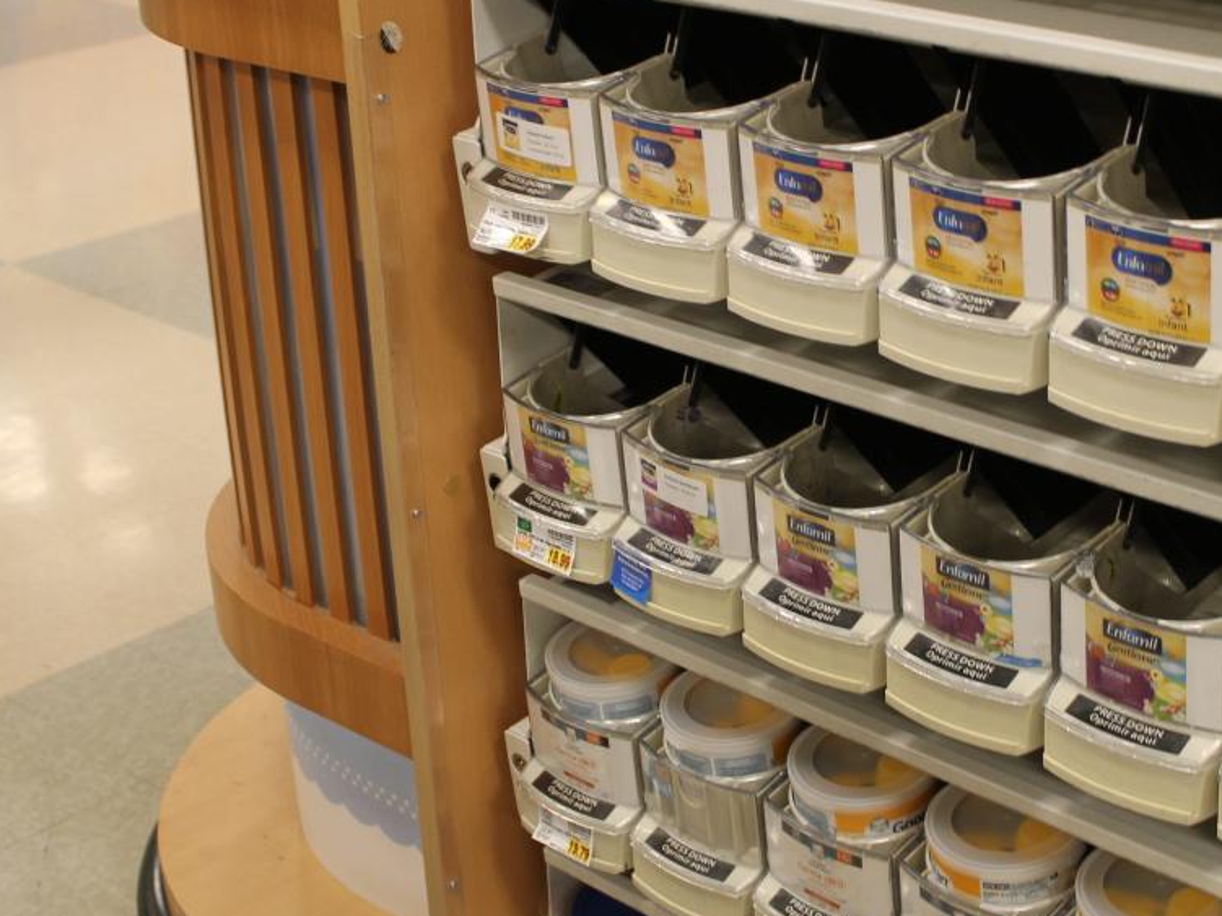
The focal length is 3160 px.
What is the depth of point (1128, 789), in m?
1.928
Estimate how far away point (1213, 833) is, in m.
1.951
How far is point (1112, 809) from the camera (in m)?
1.976
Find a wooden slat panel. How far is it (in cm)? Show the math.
Pixel: (353, 350)
Edge pixels: (326, 88), (378, 633)
Size in the image = √((378 - 326)² + (633 - 88)²) = 547 px
Real size ≈ 42.8 cm
Distance = focal length · real size / size in the image = 3160 · 42.8 / 547 = 247.3 cm
